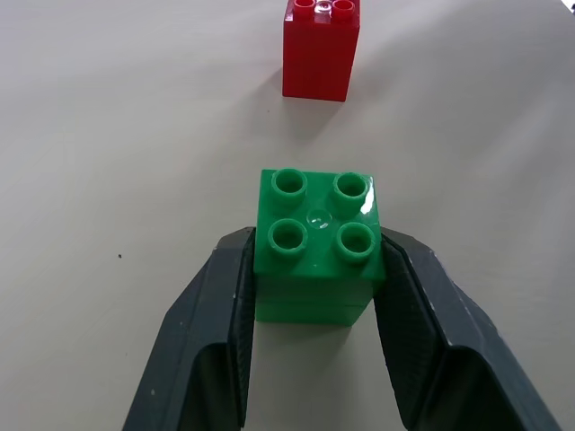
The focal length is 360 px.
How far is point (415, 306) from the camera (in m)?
0.067
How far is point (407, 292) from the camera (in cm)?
7.1
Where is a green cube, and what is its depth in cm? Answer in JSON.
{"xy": [318, 262], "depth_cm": 8.2}
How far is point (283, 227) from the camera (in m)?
0.083
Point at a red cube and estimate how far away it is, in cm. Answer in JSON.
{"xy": [320, 29], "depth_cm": 14.9}
